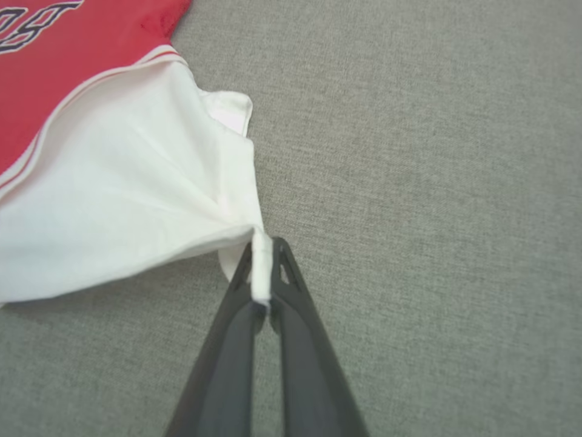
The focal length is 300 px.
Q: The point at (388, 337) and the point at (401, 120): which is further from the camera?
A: The point at (401, 120)
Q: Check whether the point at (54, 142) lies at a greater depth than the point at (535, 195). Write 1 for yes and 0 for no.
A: 0
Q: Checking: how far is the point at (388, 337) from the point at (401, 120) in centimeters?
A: 10.9cm
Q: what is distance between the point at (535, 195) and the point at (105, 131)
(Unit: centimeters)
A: 20.9cm
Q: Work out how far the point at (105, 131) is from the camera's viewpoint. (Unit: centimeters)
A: 13.2cm
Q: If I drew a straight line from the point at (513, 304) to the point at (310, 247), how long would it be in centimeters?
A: 8.7cm
